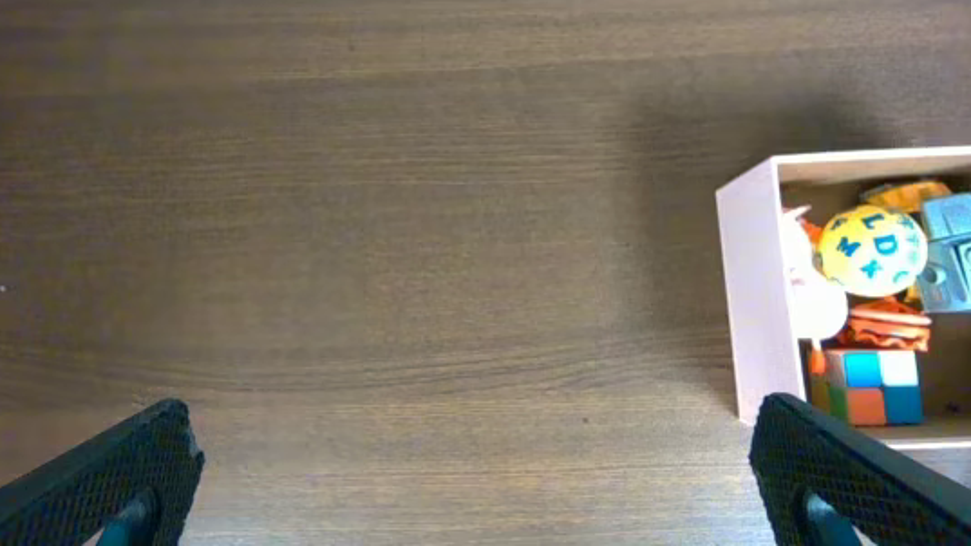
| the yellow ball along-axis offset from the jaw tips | 27.8 centimetres. |
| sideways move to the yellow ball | Right: 26.6 centimetres. |
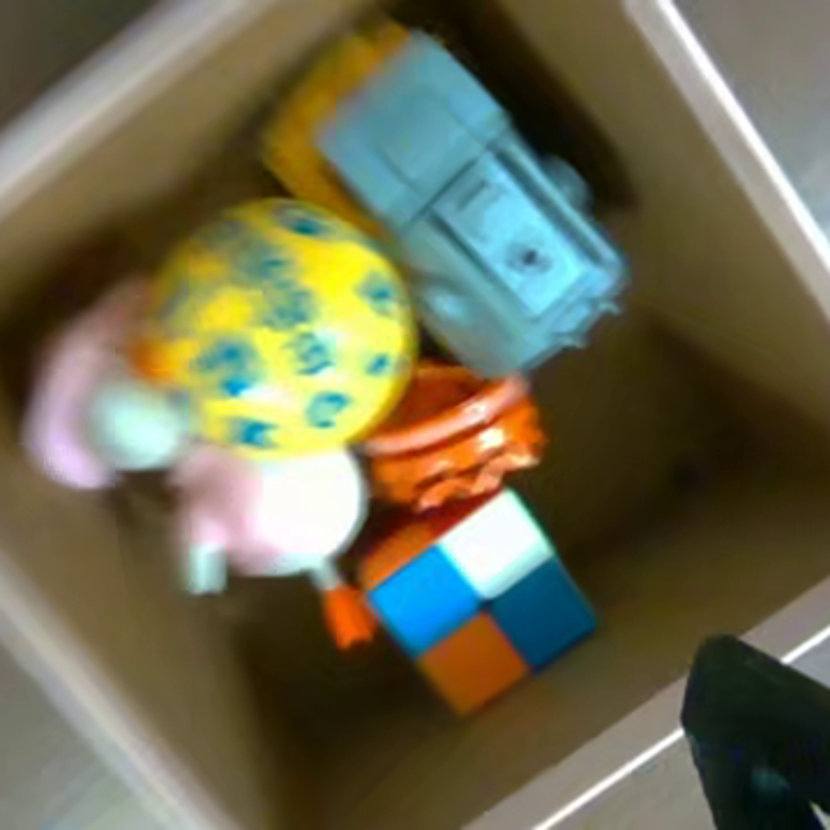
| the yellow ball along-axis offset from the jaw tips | 9.1 centimetres. |
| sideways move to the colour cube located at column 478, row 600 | Right: 3.9 centimetres. |
